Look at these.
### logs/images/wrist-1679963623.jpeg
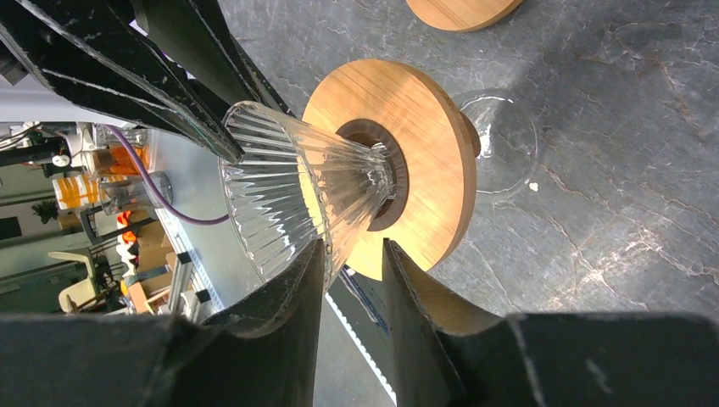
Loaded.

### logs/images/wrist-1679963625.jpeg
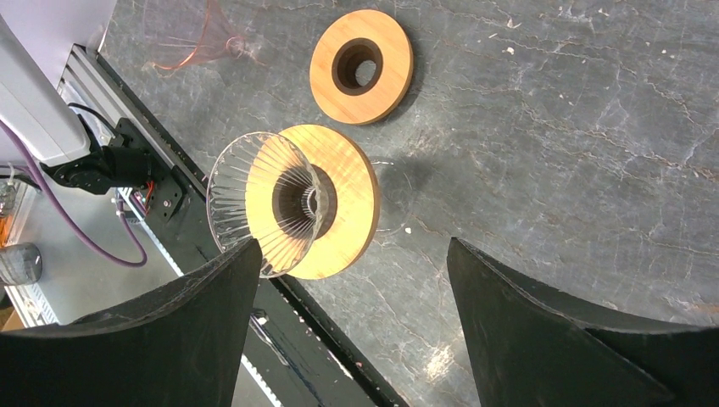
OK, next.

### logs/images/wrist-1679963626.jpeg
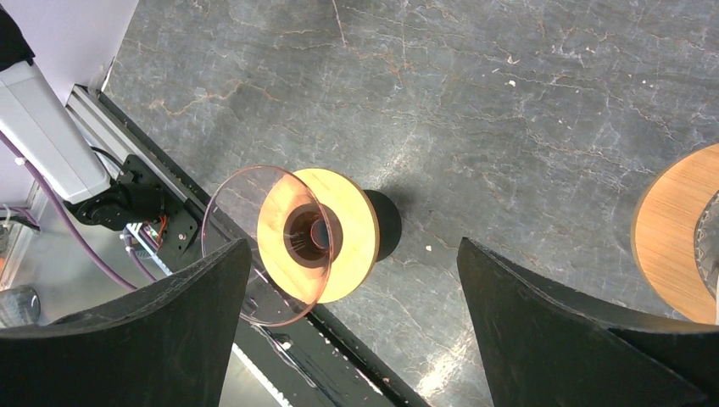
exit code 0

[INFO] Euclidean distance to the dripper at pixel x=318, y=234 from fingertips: 20.1 cm
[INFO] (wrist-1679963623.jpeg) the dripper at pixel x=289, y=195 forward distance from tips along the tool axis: 4.9 cm
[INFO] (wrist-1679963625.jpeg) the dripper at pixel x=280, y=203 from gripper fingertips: 15.8 cm
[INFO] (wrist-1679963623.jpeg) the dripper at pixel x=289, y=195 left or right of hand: left
